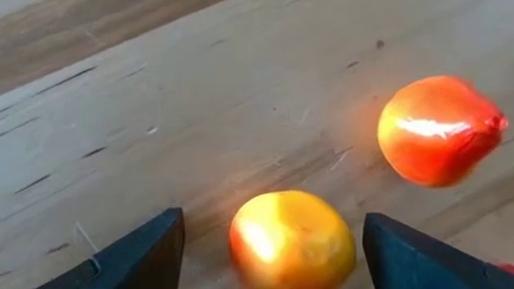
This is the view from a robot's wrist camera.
Shift the hand to face the small round orange toy fruit seen at column 442, row 126: how much over and up or down? Give it in mm. Needs 37 millimeters right and 34 millimeters up to point at the small round orange toy fruit seen at column 442, row 126.
The small round orange toy fruit seen at column 442, row 126 — depth? Give it in mm. Depth: 87 millimeters.
